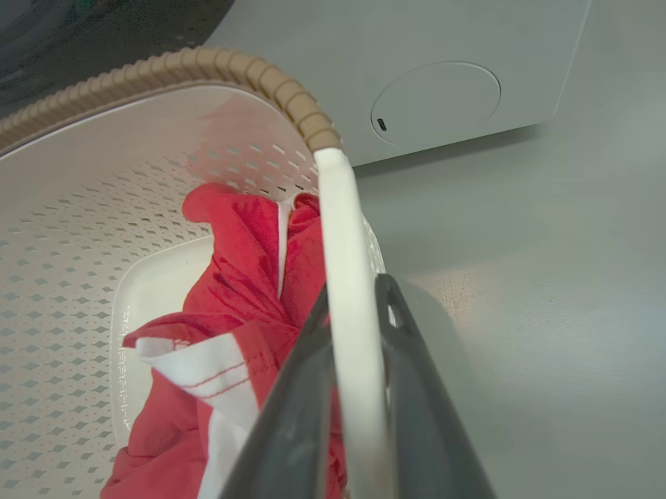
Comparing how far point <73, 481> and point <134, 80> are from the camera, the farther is point <73, 481>.
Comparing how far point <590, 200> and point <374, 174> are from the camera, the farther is point <374, 174>.
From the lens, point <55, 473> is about 0.233m away.
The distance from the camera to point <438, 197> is 0.241m.
